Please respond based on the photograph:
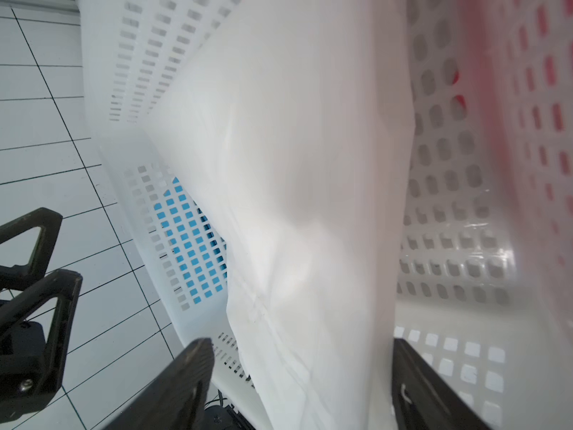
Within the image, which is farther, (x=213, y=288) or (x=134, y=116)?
(x=213, y=288)

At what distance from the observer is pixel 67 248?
19.63 inches

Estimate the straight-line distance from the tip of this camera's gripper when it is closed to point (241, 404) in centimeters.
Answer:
13.6

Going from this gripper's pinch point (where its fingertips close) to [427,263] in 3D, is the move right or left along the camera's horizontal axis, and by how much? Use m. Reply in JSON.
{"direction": "right", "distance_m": 0.086}

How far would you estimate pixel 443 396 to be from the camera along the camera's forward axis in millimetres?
63

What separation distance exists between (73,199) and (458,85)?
0.650m

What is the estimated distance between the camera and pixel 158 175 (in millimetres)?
306

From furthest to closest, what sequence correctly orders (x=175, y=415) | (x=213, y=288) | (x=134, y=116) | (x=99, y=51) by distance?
(x=213, y=288) → (x=134, y=116) → (x=99, y=51) → (x=175, y=415)

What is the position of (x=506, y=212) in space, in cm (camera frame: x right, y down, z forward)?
(11.0, -0.1, 11.3)

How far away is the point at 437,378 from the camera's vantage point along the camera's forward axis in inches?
2.72

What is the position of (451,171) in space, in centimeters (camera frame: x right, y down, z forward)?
(9.0, -2.2, 12.5)

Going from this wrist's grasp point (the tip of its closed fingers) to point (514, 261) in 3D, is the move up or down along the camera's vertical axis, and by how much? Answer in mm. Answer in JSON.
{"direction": "up", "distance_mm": 28}

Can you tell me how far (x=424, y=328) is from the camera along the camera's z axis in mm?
167

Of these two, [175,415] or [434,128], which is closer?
[175,415]

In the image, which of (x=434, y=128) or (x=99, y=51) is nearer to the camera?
(x=434, y=128)

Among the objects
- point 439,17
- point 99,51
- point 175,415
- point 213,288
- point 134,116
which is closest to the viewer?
point 175,415

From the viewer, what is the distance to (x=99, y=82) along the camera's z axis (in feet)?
0.618

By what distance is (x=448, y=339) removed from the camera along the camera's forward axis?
0.509ft

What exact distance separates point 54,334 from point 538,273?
12.05 inches

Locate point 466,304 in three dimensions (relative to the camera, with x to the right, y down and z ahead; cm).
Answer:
(11.2, 5.2, 14.2)

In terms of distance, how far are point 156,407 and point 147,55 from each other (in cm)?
18.2

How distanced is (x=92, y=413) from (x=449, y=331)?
25.58 inches

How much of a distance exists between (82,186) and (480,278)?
0.667 meters

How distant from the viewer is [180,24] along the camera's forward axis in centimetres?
14.1

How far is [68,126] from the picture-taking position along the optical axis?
52.4 cm

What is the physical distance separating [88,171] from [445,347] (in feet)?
2.187

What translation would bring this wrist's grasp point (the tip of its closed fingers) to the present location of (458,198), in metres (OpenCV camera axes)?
(0.089, -0.059, 0.032)
